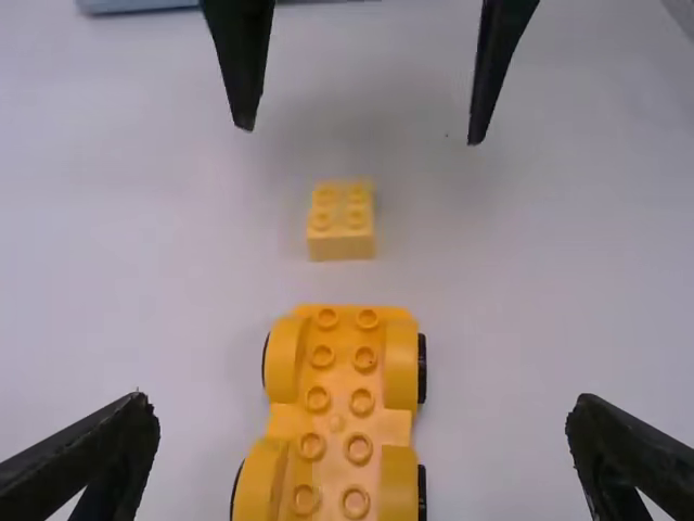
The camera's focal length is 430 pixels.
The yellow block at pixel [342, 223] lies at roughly 8.0 inches from the camera.
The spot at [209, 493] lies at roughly 6.2 inches from the camera.
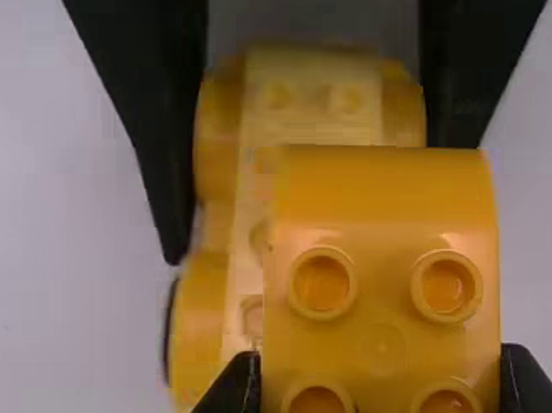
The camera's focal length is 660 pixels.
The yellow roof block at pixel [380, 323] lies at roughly 3.3 inches from the camera.
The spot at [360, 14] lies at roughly 7.6 inches from the camera.
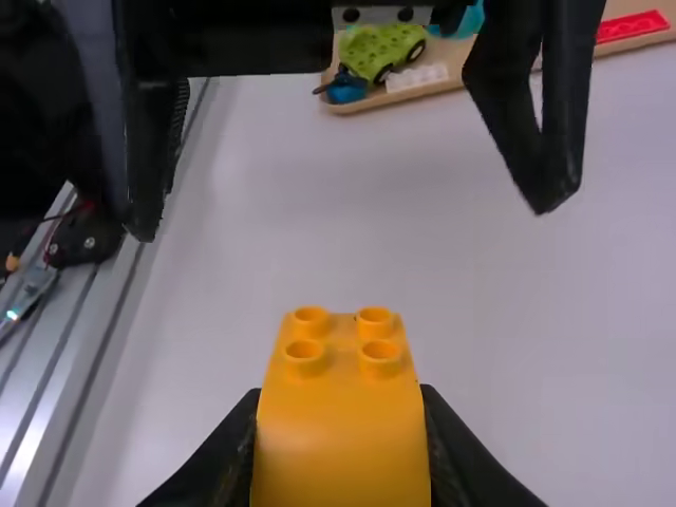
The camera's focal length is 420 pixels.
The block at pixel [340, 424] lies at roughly 2.9 inches from the camera.
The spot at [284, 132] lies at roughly 18.0 inches from the camera.
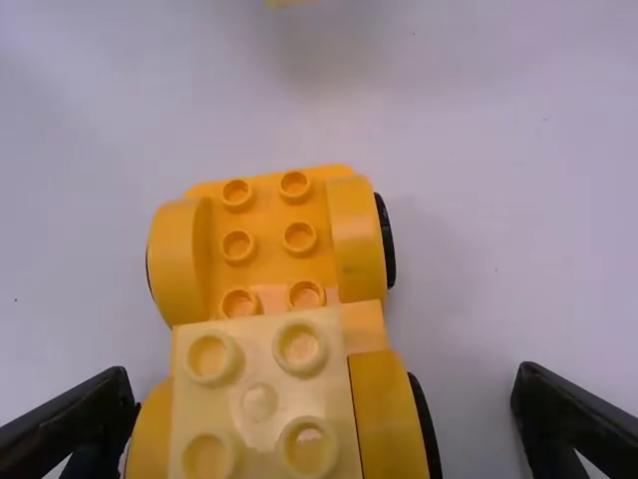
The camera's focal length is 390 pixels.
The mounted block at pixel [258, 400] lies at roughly 2.6 inches from the camera.
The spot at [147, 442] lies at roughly 2.7 inches from the camera.
